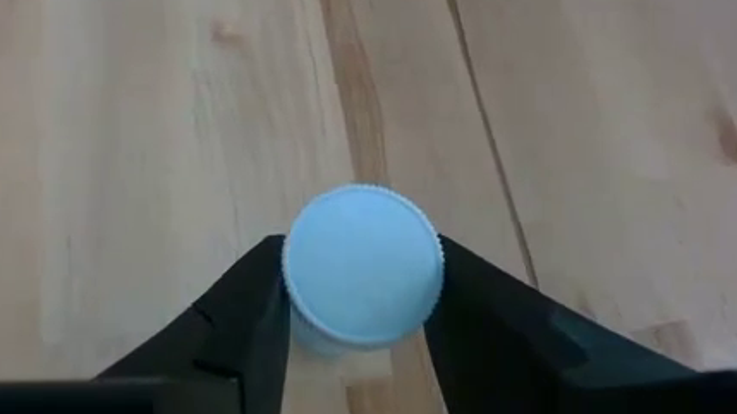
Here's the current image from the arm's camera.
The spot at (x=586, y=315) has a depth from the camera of 16.4 centimetres.
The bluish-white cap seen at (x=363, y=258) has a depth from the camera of 8.9 centimetres.
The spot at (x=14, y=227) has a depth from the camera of 13.9 centimetres.
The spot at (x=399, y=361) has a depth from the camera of 15.0 centimetres.
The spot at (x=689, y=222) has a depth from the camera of 18.0 centimetres.
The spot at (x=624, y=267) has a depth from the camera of 17.1 centimetres.
